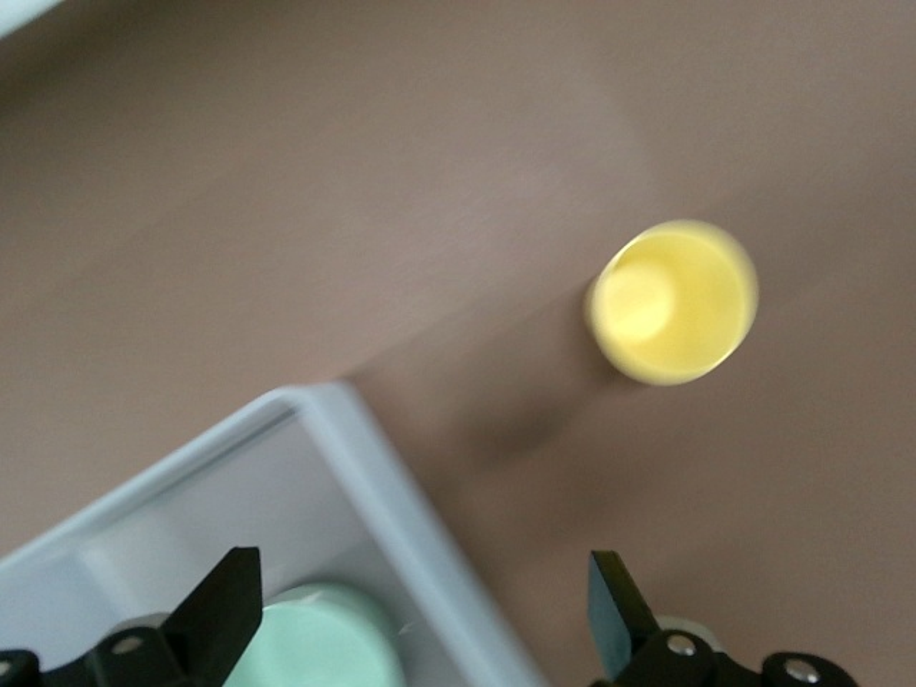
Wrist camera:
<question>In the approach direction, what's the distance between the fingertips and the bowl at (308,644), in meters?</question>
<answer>0.173 meters</answer>
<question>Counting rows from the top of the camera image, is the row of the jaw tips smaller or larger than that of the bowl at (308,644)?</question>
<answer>smaller</answer>
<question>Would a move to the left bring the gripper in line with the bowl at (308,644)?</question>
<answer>yes</answer>
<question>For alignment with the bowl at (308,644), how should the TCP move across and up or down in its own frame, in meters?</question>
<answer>left by 0.088 meters, down by 0.140 meters</answer>
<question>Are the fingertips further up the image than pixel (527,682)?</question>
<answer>yes</answer>
